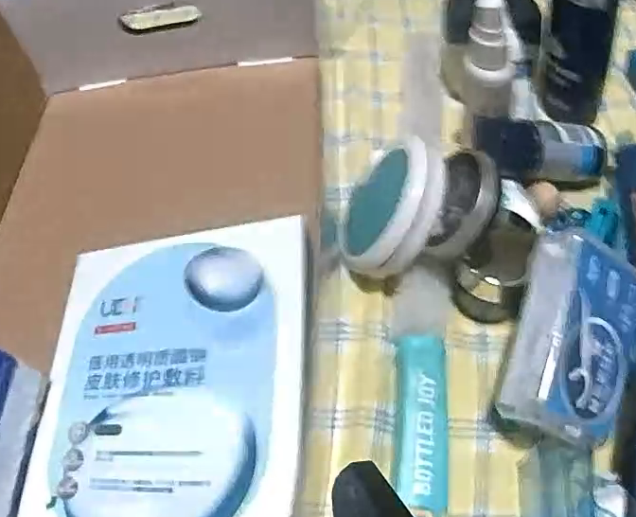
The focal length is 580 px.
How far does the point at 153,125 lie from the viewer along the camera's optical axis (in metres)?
0.395

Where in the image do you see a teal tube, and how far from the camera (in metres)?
(421, 420), 0.252 metres

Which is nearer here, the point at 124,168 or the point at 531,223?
the point at 531,223

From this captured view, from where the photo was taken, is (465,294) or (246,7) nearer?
(465,294)

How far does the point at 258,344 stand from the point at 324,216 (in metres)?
0.105

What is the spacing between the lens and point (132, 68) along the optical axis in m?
0.428

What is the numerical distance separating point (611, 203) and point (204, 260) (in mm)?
224

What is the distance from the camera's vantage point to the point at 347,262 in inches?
12.20

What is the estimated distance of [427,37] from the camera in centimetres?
41.2

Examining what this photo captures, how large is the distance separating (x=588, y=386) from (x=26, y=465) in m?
0.247

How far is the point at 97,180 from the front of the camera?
1.216 feet

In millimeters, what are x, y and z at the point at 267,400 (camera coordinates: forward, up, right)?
(230, -57, -19)

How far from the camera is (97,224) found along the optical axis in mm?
348

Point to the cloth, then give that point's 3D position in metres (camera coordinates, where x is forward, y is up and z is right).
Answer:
[360,128], at (0.373, 0.083, 0.030)

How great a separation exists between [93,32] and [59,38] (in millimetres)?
28

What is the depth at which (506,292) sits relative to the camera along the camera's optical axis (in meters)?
0.281

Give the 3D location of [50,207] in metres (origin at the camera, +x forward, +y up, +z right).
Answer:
(0.362, 0.037, -0.179)

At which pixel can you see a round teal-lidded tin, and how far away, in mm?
[390, 213], 281 mm

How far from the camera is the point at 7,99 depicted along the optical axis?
37.6cm

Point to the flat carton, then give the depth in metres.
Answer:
[180, 392], 0.238 metres
